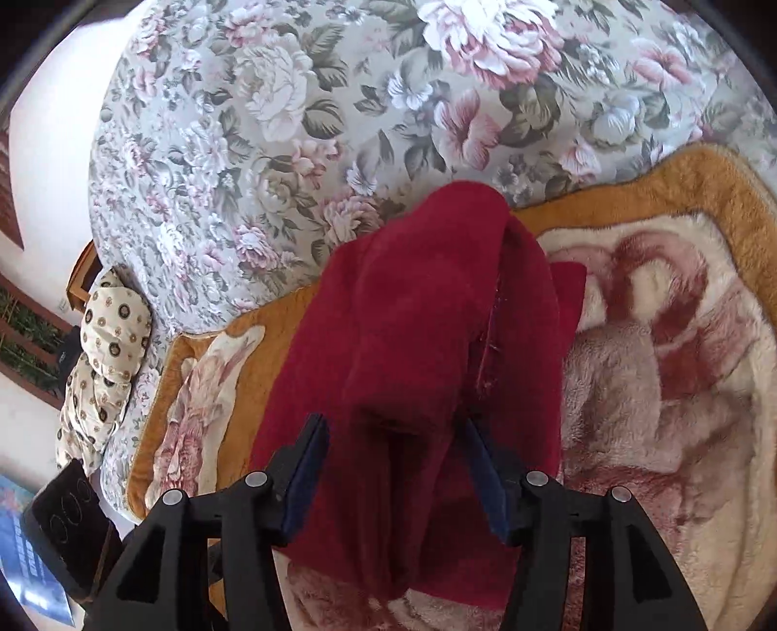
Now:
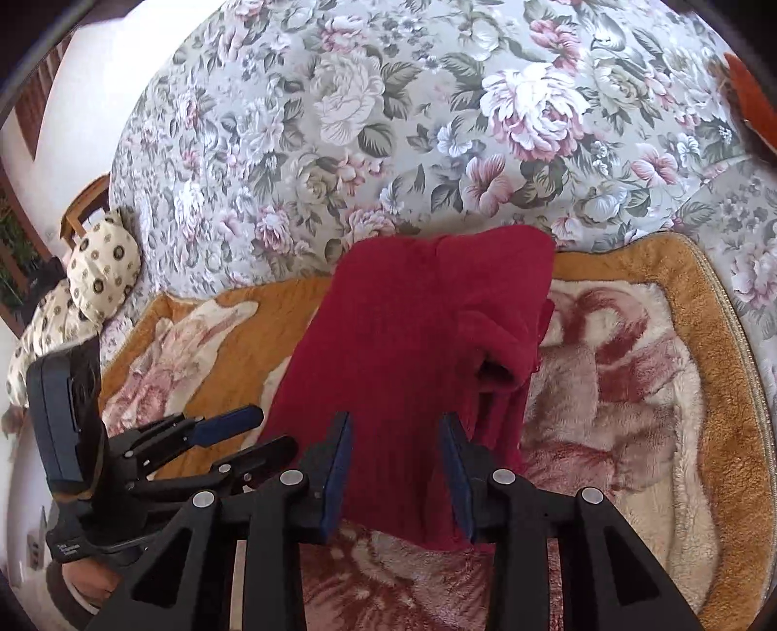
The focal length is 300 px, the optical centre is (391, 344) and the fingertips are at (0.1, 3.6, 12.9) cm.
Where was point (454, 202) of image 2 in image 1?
[434, 161]
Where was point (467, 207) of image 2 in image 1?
[451, 163]
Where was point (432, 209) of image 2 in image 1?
[411, 177]
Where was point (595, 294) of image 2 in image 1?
[636, 242]
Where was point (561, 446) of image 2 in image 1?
[616, 474]
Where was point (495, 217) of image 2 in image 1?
[489, 167]
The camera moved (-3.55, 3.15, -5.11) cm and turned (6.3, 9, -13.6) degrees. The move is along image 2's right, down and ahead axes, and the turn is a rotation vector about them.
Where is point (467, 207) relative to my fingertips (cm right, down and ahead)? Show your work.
Match in image 1: (451, 163)
Lens distortion: too large to triangulate
Depth ≈ 29.5 cm
Right of the camera ≈ 8.3 cm
Down from the camera ≈ -15.0 cm
Offset = (right, down, depth) − fingertips = (8.3, -15.0, 29.5) − (0.1, 3.6, 12.9) = (8.2, -18.6, 16.6) cm
Between the fingers? no
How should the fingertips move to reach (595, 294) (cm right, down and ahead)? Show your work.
Match in image 1: (636, 242)
Lens distortion: noticeable, but triangulation still works here
With the camera's turn undone = (636, 242) rotated by (-6.3, -9, 13.6) degrees = (573, 333)
Shift in y = 333 − 294 = 39 px
Pixels from centre = 333 − 344 = -11 px
Depth = (focal length × move down − pixels from centre × move ahead) ÷ shift = (300 × 3.15 − (-11) × (-5.11)) ÷ 39 = (945 − 56.21) ÷ 39 = 888.79 ÷ 39 = 22.8 cm
Right of the camera ≈ 18.9 cm
Down from the camera ≈ -4.6 cm
Offset = (right, down, depth) − fingertips = (18.9, -4.6, 22.8) − (0.1, 3.6, 12.9) = (18.8, -8.2, 9.9) cm
Between the fingers? no
